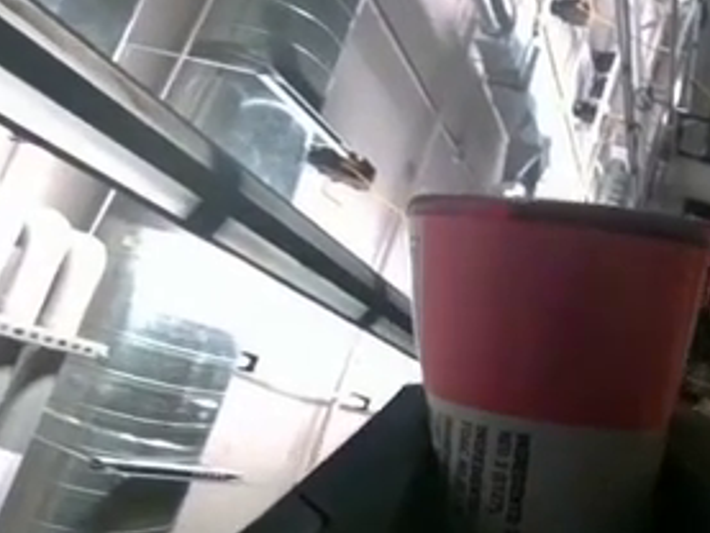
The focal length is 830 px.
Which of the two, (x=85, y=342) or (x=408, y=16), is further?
(x=408, y=16)

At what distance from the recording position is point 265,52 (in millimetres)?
2767

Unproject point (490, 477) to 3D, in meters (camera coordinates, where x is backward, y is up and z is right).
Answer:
(-0.076, -0.020, 0.013)

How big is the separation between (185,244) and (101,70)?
824mm

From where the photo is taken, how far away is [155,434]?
8.698 feet

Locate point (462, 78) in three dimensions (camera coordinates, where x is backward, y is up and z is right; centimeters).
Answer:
(-438.8, 99.8, 58.0)

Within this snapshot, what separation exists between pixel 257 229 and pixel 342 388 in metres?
1.367

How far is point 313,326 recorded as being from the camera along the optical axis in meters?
3.288

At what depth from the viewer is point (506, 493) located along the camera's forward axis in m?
0.076

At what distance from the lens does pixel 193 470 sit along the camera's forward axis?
281.2cm

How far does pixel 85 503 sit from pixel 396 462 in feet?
8.648

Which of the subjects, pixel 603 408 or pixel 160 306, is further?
pixel 160 306

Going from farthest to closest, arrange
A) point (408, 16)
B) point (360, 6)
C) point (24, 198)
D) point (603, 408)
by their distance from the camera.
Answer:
point (408, 16)
point (360, 6)
point (24, 198)
point (603, 408)

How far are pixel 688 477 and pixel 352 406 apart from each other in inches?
145.99

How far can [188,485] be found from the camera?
2.828 meters

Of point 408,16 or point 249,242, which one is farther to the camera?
point 408,16

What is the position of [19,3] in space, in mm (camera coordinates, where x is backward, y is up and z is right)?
(-1656, 496, -626)

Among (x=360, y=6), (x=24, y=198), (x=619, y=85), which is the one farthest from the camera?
(x=619, y=85)

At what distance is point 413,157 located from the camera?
412.6cm

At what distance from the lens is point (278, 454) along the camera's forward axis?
131.24 inches

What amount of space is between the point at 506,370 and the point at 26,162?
242.4 centimetres

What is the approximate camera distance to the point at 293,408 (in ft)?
10.993

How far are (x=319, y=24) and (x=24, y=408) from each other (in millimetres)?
1518
